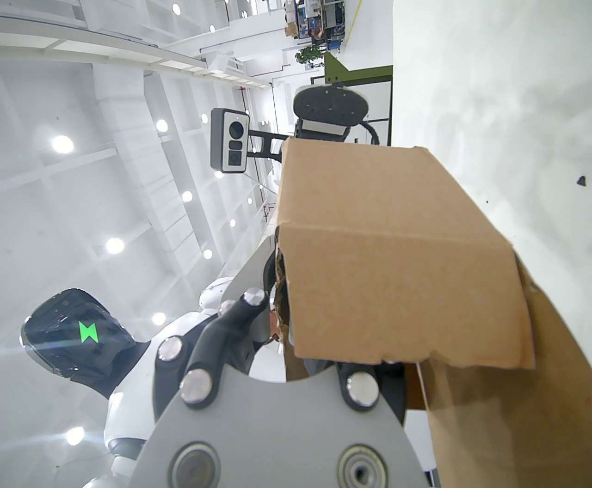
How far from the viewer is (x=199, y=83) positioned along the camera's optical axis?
4.96m

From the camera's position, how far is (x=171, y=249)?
4506mm

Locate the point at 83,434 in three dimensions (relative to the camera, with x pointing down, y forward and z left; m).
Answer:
(2.840, 2.552, 2.904)

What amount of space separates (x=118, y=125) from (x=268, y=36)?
3.21m

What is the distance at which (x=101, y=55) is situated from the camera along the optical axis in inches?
120.12

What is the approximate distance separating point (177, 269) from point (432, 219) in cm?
529.4

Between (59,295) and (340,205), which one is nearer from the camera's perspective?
(340,205)

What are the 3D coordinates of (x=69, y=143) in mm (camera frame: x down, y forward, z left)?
(-1291, 3053, 3395)

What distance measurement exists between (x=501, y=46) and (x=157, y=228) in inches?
200.14

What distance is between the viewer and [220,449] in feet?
0.14

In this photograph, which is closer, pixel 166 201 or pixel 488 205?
pixel 488 205

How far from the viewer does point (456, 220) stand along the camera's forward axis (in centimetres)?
7.0

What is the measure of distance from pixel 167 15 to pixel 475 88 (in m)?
5.99

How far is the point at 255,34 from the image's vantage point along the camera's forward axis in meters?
4.08

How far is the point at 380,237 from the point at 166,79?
5.65 m

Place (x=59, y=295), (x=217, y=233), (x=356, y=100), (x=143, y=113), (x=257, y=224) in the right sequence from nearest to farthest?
(x=356, y=100), (x=59, y=295), (x=143, y=113), (x=217, y=233), (x=257, y=224)

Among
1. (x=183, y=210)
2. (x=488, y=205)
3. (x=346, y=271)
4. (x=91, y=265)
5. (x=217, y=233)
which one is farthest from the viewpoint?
(x=217, y=233)

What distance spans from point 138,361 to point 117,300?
4410mm

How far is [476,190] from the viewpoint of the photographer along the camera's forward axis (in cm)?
26.7

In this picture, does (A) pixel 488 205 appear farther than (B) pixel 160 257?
No

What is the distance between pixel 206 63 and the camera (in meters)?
4.43

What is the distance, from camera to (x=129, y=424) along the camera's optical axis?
0.33m

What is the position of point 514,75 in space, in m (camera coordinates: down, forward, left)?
(-0.146, 0.185, -0.210)
